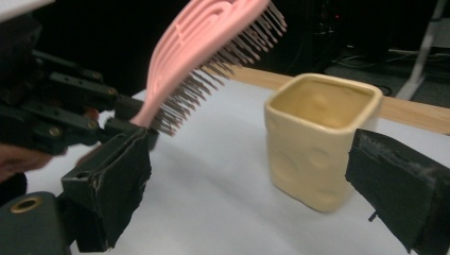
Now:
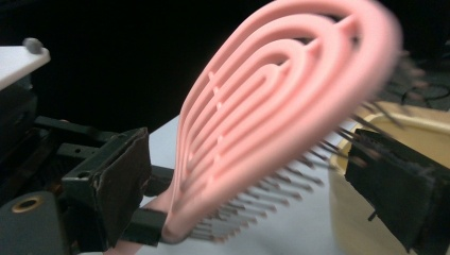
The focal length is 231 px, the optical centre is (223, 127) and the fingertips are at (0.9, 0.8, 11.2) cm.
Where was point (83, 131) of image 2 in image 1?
[70, 65]
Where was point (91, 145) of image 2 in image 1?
[77, 76]
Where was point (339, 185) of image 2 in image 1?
[270, 122]
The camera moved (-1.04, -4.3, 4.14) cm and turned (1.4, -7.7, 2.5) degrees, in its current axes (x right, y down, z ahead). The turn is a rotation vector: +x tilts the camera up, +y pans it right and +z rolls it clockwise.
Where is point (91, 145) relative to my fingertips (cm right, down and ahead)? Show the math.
Same point in image 1: (77, 76)
Lens distortion: small
Corrected for the turn = (77, 76) rotated by (-1.4, 7.7, -2.5) degrees = (116, 91)
Shift in y = 91 - 145 = -54 px
Pixels from centre = 91 - 127 = -36 px
Depth = (focal length * move down - pixels from centre * move ahead) / shift = (231 * (-4.3) - (-36) * 4.14) / (-54) = (-993.3 - (-149.04)) / (-54) = -844.26 / (-54) = 15.6 cm
Right of the camera = (x - centre x) * depth / focal length = (91 - 223) * 15.6 / 231 = -8.9 cm
Down from the camera = (y - centre y) * depth / focal length = (145 - 127) * 15.6 / 231 = 1.2 cm
Offset = (right, down, depth) - fingertips = (-8.9, 1.2, 15.6) - (0.9, 0.8, 11.2) = (-9.8, 0.4, 4.4) cm
Would the fingertips close on that exact spot? no
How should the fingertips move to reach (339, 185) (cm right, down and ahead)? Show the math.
Same point in image 1: (270, 122)
Lens distortion: small
Corrected for the turn = (270, 122) rotated by (-1.4, 7.7, -2.5) degrees = (303, 125)
Shift in y = 125 - 185 = -60 px
Pixels from centre = 125 - 127 = -2 px
Depth = (focal length * move down - pixels from centre * move ahead) / shift = (231 * (-4.3) - (-2) * 4.14) / (-60) = (-993.3 - (-8.28)) / (-60) = -985.02 / (-60) = 16.4 cm
Right of the camera = (x - centre x) * depth / focal length = (339 - 223) * 16.4 / 231 = 8.2 cm
Down from the camera = (y - centre y) * depth / focal length = (185 - 127) * 16.4 / 231 = 4.1 cm
Offset = (right, down, depth) - fingertips = (8.2, 4.1, 16.4) - (0.9, 0.8, 11.2) = (7.3, 3.3, 5.2) cm
Would the fingertips close on that exact spot? no
